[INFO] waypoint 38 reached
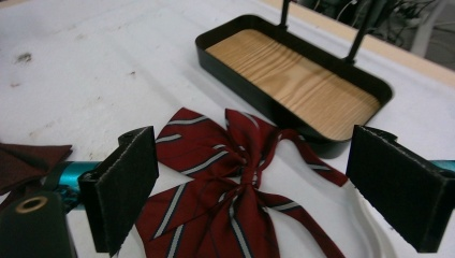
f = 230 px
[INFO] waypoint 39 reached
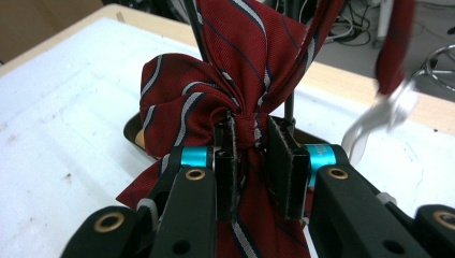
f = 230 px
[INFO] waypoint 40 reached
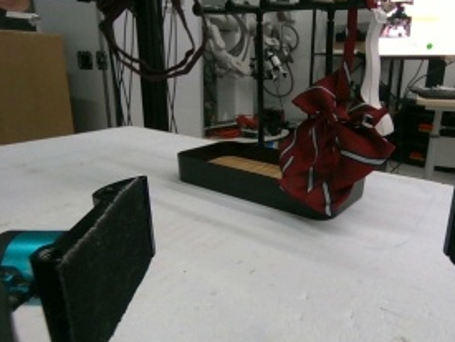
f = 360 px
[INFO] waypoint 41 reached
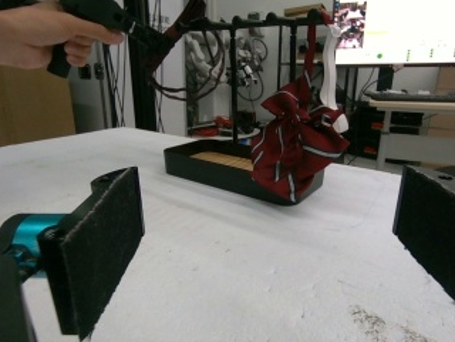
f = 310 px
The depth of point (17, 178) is 40.3 centimetres.
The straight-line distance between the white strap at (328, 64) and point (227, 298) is 23.1 centimetres.
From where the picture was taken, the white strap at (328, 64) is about 29.6 centimetres away.
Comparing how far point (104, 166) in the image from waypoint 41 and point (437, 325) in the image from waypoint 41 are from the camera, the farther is point (104, 166) in the image from waypoint 41.
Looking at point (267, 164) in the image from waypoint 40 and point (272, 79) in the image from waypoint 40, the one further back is point (272, 79) in the image from waypoint 40.
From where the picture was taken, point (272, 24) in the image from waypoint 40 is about 310.8 centimetres away.
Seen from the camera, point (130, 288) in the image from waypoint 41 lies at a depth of 20.0 centimetres.
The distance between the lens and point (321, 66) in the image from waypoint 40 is 319.2 centimetres.
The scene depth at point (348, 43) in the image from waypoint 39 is 131.4 centimetres.
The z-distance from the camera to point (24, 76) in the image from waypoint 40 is 182.4 centimetres.
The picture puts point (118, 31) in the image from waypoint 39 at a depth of 44.0 centimetres.
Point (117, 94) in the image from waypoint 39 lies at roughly 32.8 centimetres from the camera.
